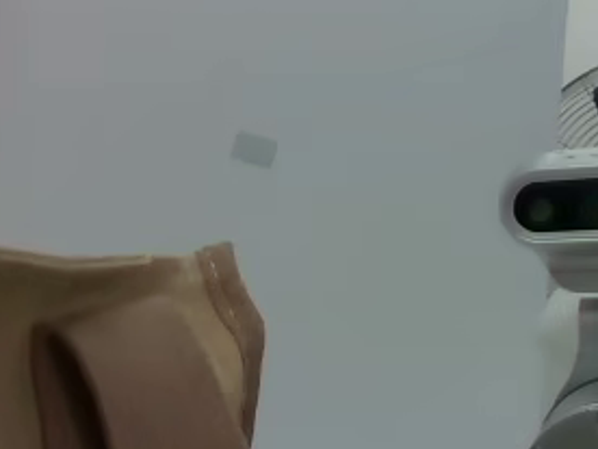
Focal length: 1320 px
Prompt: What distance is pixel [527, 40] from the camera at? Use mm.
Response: I'd estimate 870 millimetres.

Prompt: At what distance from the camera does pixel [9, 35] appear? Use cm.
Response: That's 96.2 centimetres.

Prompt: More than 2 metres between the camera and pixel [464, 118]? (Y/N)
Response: N

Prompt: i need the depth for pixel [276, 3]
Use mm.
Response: The depth is 912 millimetres.

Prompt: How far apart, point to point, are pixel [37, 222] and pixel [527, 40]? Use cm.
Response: Estimated: 37.0 centimetres.

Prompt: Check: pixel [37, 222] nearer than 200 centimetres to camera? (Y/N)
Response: Y

